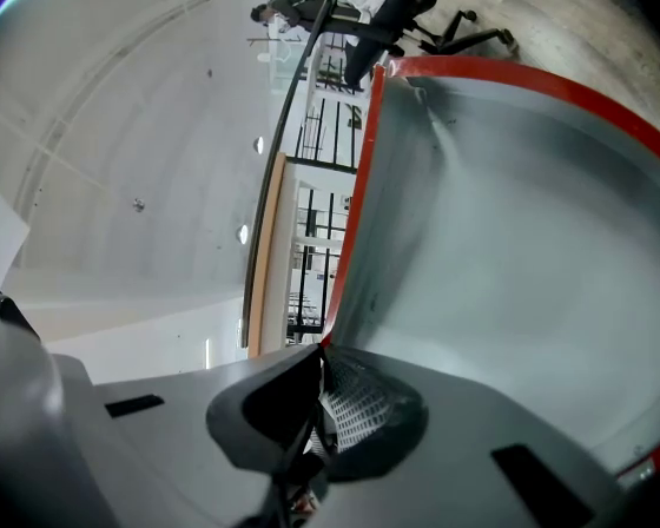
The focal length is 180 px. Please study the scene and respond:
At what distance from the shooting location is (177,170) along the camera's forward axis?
9.001ft

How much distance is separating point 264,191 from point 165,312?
1858mm

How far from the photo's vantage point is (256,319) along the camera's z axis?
39.3 centimetres

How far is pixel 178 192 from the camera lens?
2.958 metres

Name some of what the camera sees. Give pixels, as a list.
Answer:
- lid (538, 249)

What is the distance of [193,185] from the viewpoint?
133.14 inches

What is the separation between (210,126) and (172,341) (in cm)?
548.4

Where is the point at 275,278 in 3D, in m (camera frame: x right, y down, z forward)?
(-0.134, 0.037, 0.425)

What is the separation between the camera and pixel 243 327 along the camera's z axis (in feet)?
3.868

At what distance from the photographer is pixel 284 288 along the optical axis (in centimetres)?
43.5

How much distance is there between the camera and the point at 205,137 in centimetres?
327.9

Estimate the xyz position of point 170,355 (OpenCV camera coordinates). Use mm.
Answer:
(-3874, 2279, 3180)

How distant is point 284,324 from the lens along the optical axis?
1.427 ft
